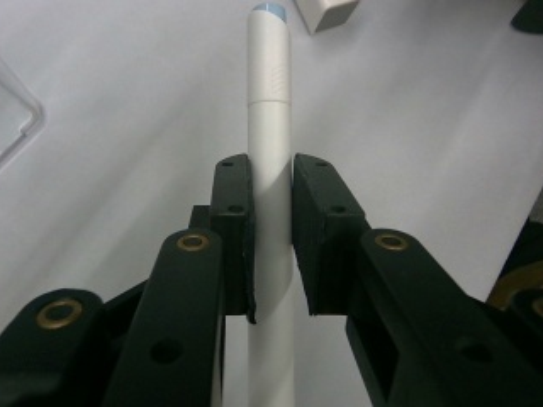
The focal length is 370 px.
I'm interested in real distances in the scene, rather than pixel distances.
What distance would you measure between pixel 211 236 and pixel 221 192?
0.015 meters

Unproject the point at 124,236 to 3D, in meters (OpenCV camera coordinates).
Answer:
(-0.056, 0.013, 0.136)

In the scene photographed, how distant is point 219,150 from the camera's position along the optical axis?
15.1 cm

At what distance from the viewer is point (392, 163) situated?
6.53 inches

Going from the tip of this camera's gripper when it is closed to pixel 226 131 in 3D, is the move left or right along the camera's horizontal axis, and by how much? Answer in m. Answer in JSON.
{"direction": "left", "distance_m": 0.021}

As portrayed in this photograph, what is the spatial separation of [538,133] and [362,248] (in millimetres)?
163

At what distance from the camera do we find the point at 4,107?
0.136m

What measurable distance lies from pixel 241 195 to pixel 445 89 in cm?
14.1

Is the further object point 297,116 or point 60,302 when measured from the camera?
point 297,116

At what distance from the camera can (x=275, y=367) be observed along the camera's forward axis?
0.293ft

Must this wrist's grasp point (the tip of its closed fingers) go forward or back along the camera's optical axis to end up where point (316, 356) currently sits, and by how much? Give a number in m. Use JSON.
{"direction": "forward", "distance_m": 0.029}

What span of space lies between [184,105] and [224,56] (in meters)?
0.030

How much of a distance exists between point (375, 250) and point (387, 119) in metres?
0.112

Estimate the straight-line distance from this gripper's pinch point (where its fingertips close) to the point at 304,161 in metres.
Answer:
0.023

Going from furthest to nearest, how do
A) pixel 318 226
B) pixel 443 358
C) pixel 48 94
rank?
1. pixel 48 94
2. pixel 318 226
3. pixel 443 358

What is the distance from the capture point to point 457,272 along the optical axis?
16.3cm

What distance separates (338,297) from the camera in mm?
85

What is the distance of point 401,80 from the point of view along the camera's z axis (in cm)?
17.5

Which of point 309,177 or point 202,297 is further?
point 309,177

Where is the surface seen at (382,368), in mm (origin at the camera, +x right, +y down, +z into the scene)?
(21, 31, 71)

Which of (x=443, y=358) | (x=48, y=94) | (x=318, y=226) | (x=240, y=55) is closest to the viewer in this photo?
(x=443, y=358)

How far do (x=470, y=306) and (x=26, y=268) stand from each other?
0.137m

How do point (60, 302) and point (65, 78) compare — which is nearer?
point (60, 302)

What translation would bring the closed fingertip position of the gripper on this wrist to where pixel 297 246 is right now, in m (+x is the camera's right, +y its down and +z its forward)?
(0.004, 0.005, -0.017)

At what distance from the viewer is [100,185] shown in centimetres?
13.8

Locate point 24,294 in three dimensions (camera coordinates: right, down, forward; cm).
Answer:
(-8.8, 3.3, 12.5)

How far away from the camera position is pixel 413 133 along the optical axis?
171mm
